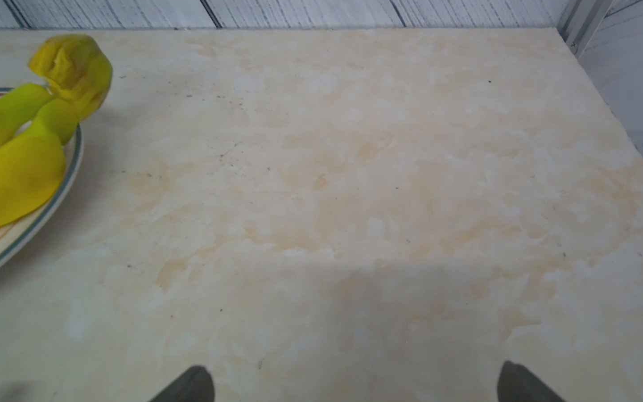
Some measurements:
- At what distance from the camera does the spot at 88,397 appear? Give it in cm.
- 16.6 centimetres
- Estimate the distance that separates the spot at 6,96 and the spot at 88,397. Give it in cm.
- 16.7 centimetres
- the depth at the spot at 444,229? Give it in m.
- 0.196 metres
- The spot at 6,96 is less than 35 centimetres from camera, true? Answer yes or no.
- yes
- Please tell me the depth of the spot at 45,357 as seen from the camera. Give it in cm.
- 17.8 centimetres
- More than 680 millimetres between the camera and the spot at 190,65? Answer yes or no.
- no
